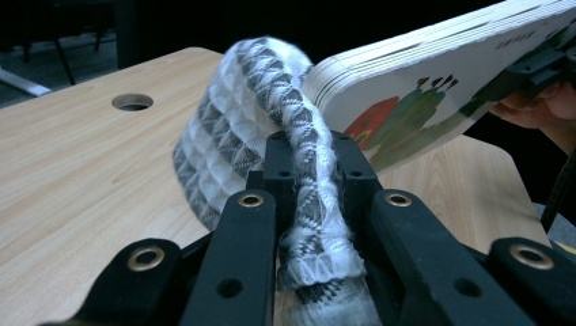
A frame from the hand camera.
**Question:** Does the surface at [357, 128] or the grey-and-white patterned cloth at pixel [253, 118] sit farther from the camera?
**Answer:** Between the grey-and-white patterned cloth at pixel [253, 118] and the surface at [357, 128], the one that lies farther from the camera is the surface at [357, 128].

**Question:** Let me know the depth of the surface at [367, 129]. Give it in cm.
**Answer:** The surface at [367, 129] sits 15.4cm from the camera.

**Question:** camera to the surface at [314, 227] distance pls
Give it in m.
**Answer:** Relative to the camera, the surface at [314, 227] sits at a depth of 0.079m.

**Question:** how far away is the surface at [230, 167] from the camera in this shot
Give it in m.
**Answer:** The surface at [230, 167] lies at roughly 0.131m from the camera.

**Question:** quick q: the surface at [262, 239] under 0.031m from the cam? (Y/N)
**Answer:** N

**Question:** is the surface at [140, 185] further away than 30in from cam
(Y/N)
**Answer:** N

